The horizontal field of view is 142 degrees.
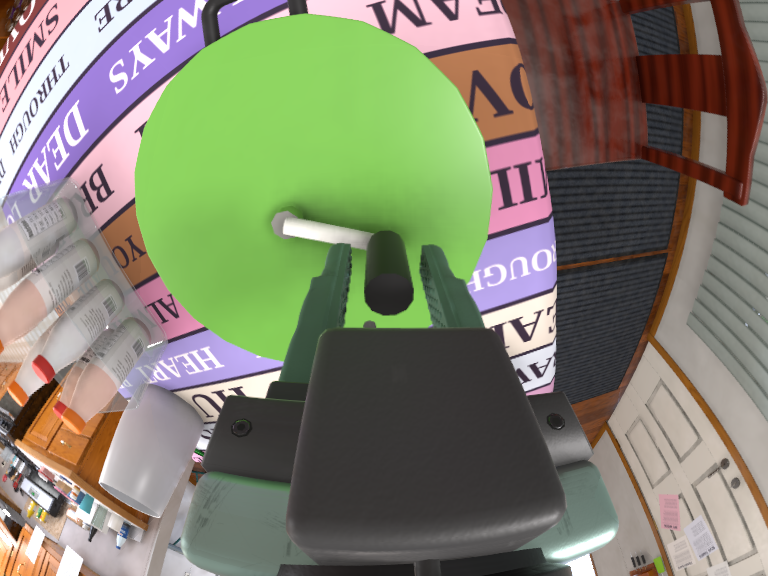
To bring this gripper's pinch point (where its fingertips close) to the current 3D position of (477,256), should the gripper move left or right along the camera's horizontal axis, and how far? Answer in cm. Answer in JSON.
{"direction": "right", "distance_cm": 6.1}

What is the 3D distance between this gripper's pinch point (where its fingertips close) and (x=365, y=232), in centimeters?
2.1

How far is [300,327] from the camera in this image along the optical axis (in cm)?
10.0

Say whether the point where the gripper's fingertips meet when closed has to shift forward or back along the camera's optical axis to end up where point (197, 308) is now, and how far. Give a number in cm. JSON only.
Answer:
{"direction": "forward", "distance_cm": 4.8}

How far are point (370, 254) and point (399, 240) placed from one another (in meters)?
0.022

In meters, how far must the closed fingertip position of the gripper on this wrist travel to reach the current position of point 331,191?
0.052

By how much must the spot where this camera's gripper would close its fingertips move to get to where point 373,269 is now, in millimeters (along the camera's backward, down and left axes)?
(32, 8, 6)

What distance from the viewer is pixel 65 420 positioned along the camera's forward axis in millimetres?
228

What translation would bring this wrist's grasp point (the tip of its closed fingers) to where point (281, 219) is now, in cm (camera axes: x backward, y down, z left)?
(-0.2, -2.3, 6.0)

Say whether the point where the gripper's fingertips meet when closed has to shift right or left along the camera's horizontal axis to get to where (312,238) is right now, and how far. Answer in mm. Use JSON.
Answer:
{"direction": "left", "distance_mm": 42}

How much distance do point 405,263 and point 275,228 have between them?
0.083m

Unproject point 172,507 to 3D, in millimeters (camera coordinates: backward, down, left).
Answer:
(-1233, 1331, 1282)

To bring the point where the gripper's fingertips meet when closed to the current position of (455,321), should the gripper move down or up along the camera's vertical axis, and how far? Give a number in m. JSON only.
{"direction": "down", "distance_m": 0.028}

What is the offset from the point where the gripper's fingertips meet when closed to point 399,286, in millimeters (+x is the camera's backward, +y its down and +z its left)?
(37, 16, -6)

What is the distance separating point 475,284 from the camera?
15.52 inches

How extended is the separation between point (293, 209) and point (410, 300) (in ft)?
0.302

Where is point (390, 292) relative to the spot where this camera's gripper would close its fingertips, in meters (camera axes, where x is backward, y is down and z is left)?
(0.035, 0.018, -0.002)

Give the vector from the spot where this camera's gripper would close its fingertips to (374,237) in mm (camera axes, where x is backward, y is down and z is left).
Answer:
(0, -11, 6)

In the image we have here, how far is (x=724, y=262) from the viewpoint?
2.604 feet

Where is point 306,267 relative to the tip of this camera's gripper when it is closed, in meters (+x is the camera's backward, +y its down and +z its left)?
(-0.033, 0.003, 0.052)
